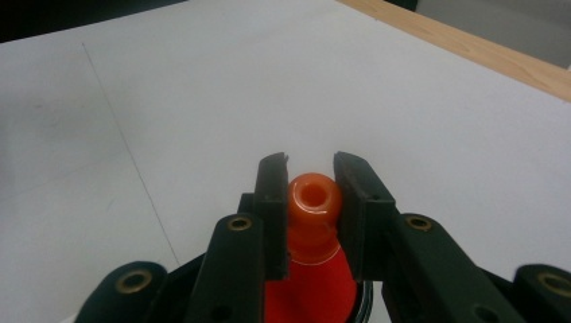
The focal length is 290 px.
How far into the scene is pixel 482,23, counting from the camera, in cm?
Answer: 124.0
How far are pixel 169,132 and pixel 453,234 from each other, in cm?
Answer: 19.4
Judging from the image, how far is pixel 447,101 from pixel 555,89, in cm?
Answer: 12.6
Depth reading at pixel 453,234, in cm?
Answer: 15.2
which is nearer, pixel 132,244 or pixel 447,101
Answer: pixel 132,244
